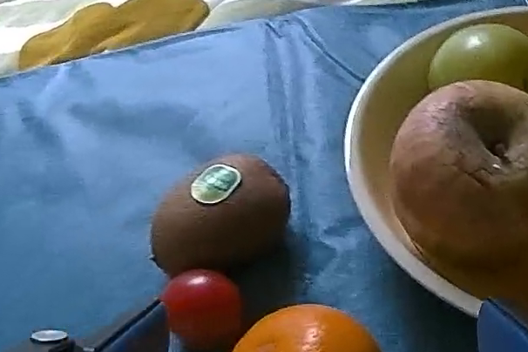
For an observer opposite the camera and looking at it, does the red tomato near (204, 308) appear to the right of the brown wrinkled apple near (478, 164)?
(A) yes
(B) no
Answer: A
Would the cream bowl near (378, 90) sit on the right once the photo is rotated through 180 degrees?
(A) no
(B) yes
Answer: A
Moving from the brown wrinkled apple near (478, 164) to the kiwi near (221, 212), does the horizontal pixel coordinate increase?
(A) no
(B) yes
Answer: A
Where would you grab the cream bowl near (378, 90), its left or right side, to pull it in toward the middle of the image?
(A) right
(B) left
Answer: B
